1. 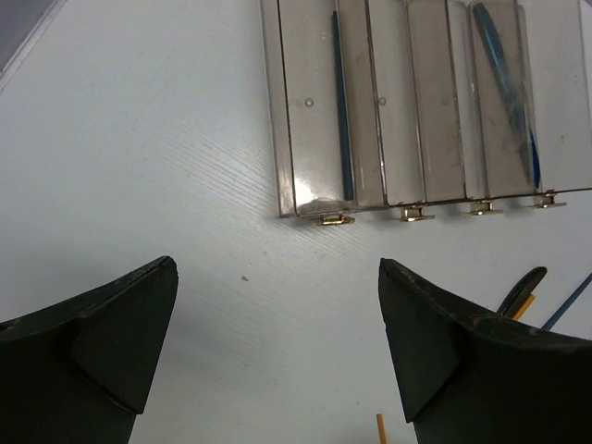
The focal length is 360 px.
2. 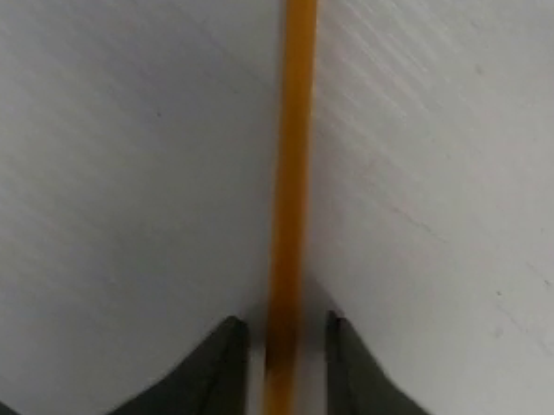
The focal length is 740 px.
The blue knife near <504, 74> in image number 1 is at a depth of 40.8 cm.
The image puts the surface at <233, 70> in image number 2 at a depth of 12.5 cm.
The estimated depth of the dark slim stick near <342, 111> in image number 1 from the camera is 36.3 cm.
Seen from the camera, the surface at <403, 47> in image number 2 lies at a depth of 12.1 cm.
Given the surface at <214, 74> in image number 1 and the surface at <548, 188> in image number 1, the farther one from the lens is the surface at <548, 188> in image number 1.
